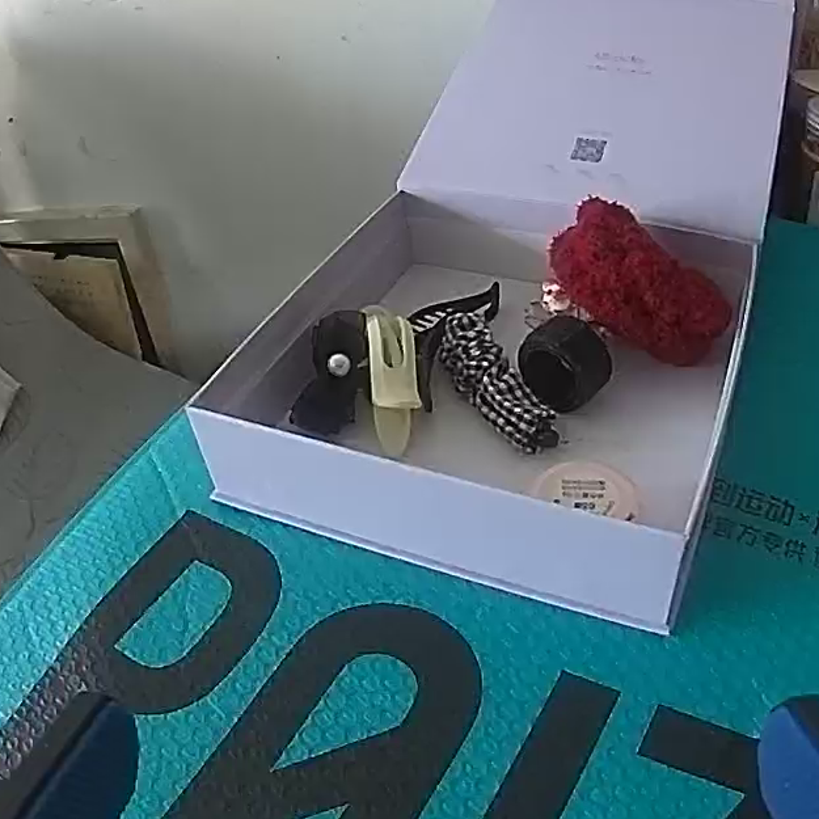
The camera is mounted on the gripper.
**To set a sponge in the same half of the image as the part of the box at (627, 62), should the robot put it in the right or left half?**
Right

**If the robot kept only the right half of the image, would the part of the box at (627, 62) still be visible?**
Yes

